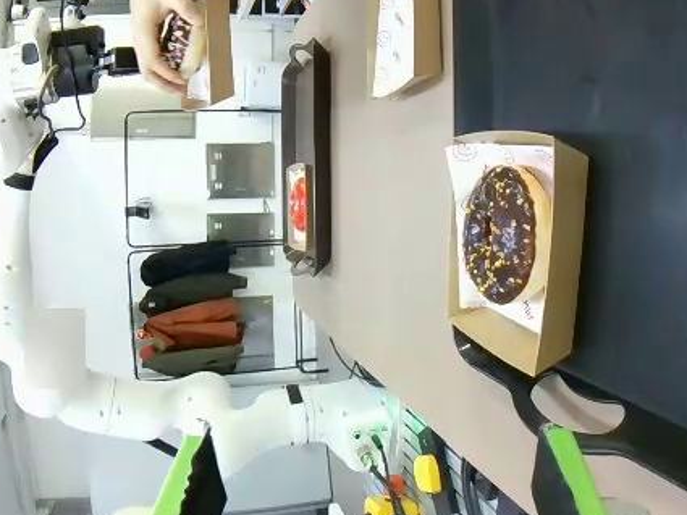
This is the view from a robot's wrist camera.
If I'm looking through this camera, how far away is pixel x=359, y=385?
About 110.7 cm.

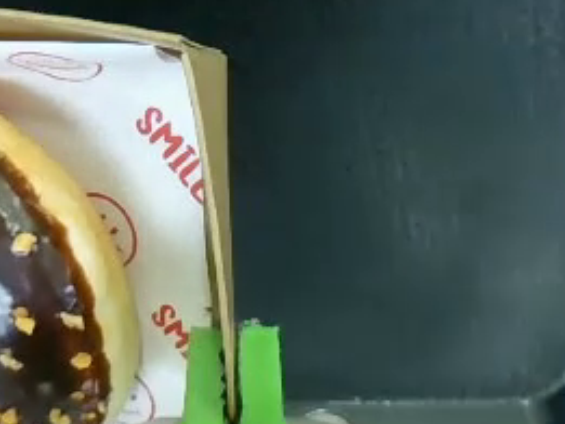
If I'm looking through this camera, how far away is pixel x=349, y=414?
About 28.6 cm.

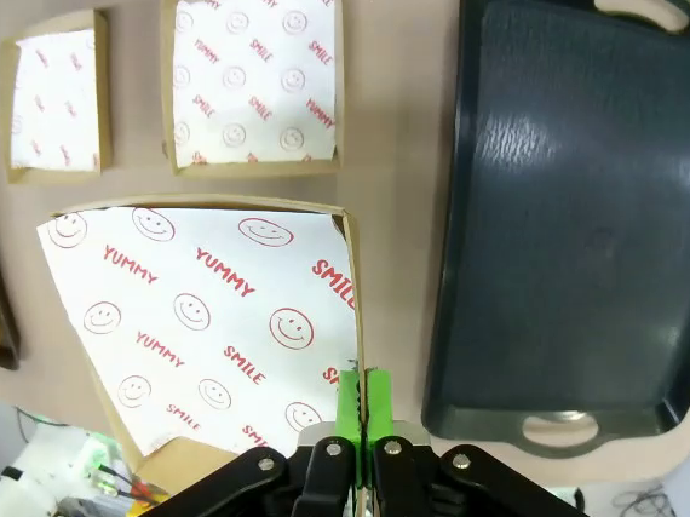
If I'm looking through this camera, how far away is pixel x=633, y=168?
About 28.6 cm.

